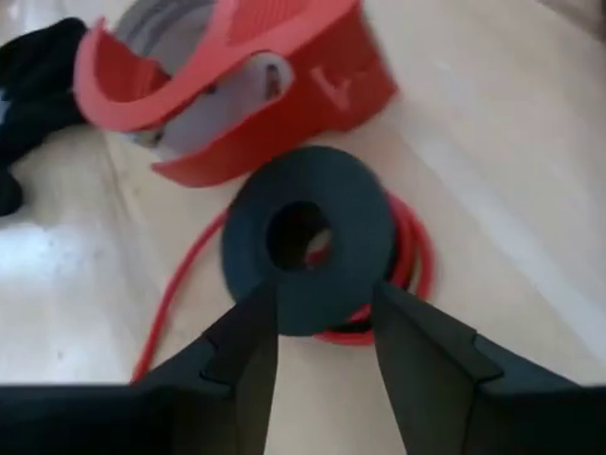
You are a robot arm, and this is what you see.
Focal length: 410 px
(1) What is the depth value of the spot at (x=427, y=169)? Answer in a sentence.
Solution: It's 165 mm away.
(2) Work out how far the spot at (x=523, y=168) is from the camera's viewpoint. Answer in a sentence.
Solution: The spot at (x=523, y=168) sits about 151 mm away.
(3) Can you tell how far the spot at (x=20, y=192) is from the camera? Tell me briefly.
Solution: About 264 mm.
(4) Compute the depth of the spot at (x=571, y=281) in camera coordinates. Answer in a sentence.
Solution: It's about 136 mm away.
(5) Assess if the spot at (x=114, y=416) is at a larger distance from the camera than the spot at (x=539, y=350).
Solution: no
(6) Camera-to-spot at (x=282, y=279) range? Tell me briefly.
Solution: Depth: 139 mm.
